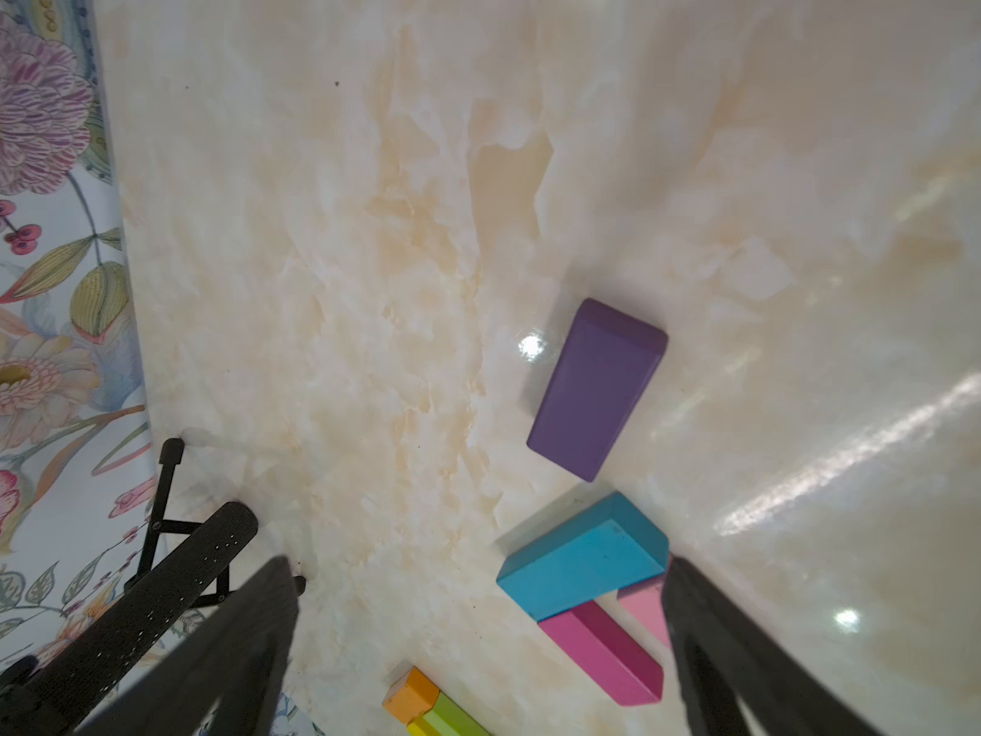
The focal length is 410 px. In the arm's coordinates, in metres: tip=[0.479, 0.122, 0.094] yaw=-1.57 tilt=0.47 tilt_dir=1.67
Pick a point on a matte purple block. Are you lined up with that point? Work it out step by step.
Matte purple block: pixel (615, 348)
Going straight down, the gripper lands at: (576, 418)
Error right in the image ≈ 0.009 m
Error up in the image ≈ 0.029 m
Image right, in the arm's axes = (cos(yaw), sin(yaw)) = (cos(-1.57), sin(-1.57)) = (0.001, -1.000)
Image up, in the arm's axes = (-sin(yaw), cos(yaw)) = (1.000, 0.001)
Move = error right * image right + error up * image up = 0.009 * (0.001, -1.000) + 0.029 * (1.000, 0.001) = (0.029, -0.009) m
Target = tip + move = (0.479, 0.122) + (0.029, -0.009) = (0.508, 0.113) m
Distance to move = sqrt(0.029^2 + (-0.009)^2) = 0.030 m
Lined up (within 0.02 m)? 0.030 >= 0.02, so no
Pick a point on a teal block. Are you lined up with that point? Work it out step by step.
Teal block: pixel (606, 550)
Going straight down, the gripper lands at: (576, 418)
Error right in the image ≈ 0.019 m
Error up in the image ≈ -0.057 m
Image right, in the arm's axes = (cos(yaw), sin(yaw)) = (cos(-1.57), sin(-1.57)) = (0.001, -1.000)
Image up, in the arm's axes = (-sin(yaw), cos(yaw)) = (1.000, 0.001)
Move = error right * image right + error up * image up = 0.019 * (0.001, -1.000) + (-0.057) * (1.000, 0.001) = (-0.057, -0.019) m
Target = tip + move = (0.479, 0.122) + (-0.057, -0.019) = (0.422, 0.103) m
Distance to move = sqrt((-0.057)^2 + (-0.019)^2) = 0.060 m
Lined up (within 0.02 m)? 0.060 >= 0.02, so no
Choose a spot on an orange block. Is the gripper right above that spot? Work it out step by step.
Orange block: pixel (410, 698)
Going straight down, the gripper lands at: (576, 418)
Error right in the image ≈ -0.108 m
Error up in the image ≈ -0.315 m
Image right, in the arm's axes = (cos(yaw), sin(yaw)) = (cos(-1.57), sin(-1.57)) = (0.001, -1.000)
Image up, in the arm's axes = (-sin(yaw), cos(yaw)) = (1.000, 0.001)
Move = error right * image right + error up * image up = -0.108 * (0.001, -1.000) + (-0.315) * (1.000, 0.001) = (-0.315, 0.108) m
Target = tip + move = (0.479, 0.122) + (-0.315, 0.108) = (0.164, 0.230) m
Distance to move = sqrt((-0.315)^2 + 0.108^2) = 0.333 m
Lined up (within 0.02 m)? 0.333 >= 0.02, so no
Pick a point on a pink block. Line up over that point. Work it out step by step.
Pink block: pixel (590, 637)
Going straight down, the gripper lands at: (576, 418)
Error right in the image ≈ 0.020 m
Error up in the image ≈ -0.118 m
Image right, in the arm's axes = (cos(yaw), sin(yaw)) = (cos(-1.57), sin(-1.57)) = (0.001, -1.000)
Image up, in the arm's axes = (-sin(yaw), cos(yaw)) = (1.000, 0.001)
Move = error right * image right + error up * image up = 0.020 * (0.001, -1.000) + (-0.118) * (1.000, 0.001) = (-0.118, -0.020) m
Target = tip + move = (0.479, 0.122) + (-0.118, -0.020) = (0.361, 0.102) m
Distance to move = sqrt((-0.118)^2 + (-0.020)^2) = 0.120 m
Lined up before moving (within 0.02 m)? 0.120 >= 0.02, so no
